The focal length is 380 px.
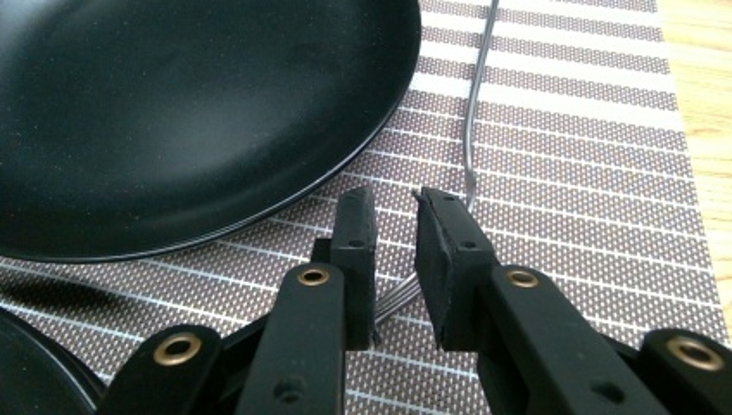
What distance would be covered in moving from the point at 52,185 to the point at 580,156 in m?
0.204

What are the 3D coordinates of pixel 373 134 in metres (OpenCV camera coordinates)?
(0.003, -0.025, 0.127)

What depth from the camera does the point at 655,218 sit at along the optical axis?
0.140 metres

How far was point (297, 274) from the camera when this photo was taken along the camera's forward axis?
0.073m

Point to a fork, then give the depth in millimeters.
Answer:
(468, 130), 157 millimeters

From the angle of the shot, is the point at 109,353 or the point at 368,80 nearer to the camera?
the point at 109,353

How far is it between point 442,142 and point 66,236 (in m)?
0.137

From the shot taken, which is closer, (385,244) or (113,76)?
(385,244)

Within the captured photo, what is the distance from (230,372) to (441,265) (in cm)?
4.6

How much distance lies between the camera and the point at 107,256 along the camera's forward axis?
0.106m

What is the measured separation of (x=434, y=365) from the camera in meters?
0.118

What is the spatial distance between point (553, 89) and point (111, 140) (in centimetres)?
19.1

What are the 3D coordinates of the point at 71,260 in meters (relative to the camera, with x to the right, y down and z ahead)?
(-0.084, 0.015, 0.106)

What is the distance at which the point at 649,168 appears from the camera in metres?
0.151

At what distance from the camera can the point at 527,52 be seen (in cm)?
18.2

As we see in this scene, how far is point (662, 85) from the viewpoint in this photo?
0.171m

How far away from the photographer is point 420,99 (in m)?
0.168

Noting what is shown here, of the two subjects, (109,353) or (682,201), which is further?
(682,201)
